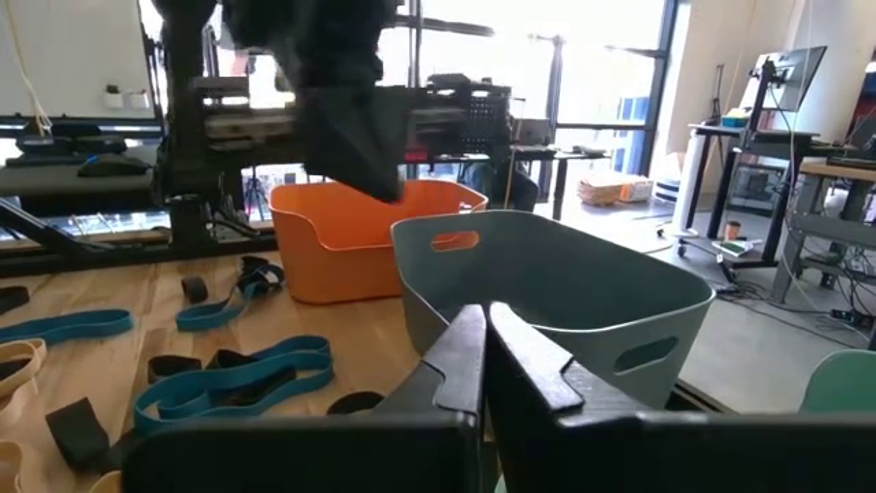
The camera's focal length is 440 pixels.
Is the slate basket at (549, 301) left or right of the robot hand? right
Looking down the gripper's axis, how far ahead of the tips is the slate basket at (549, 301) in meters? about 0.351 meters
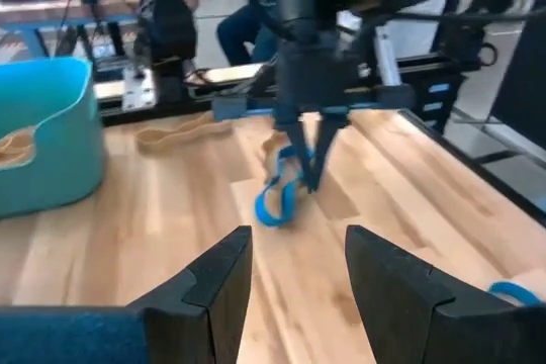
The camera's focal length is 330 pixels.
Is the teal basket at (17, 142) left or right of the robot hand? left
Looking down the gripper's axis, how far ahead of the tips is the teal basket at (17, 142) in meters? about 0.294 meters
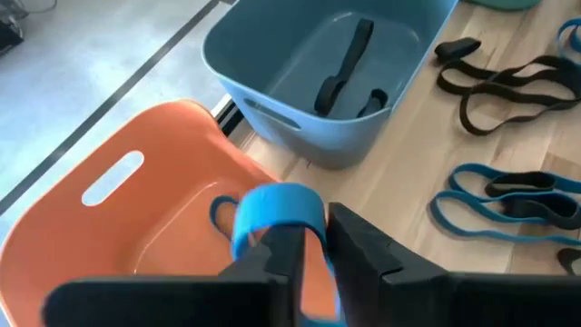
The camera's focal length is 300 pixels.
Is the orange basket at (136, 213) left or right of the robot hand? left
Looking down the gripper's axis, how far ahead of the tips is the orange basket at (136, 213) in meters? about 0.157 meters
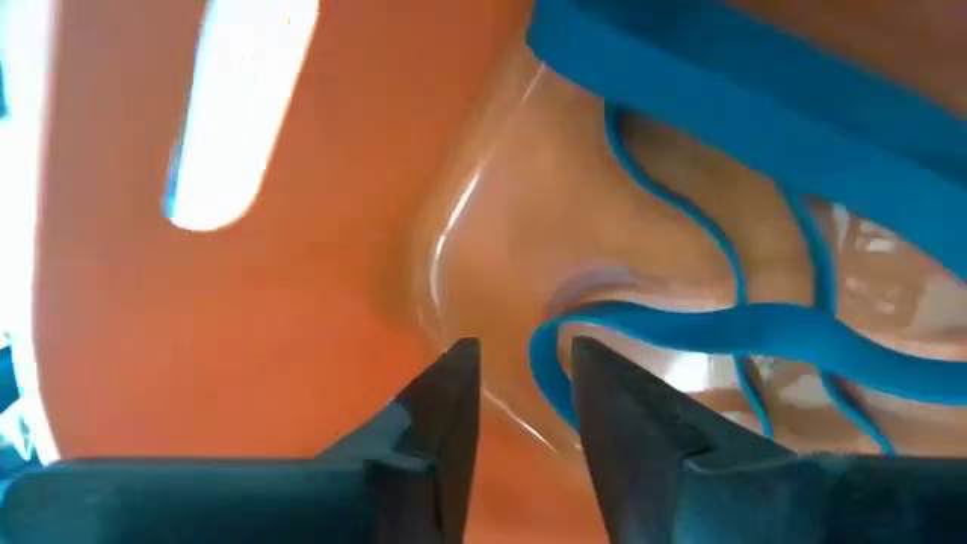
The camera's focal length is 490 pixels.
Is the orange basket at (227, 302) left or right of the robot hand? left
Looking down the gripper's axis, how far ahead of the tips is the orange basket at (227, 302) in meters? about 0.022 meters
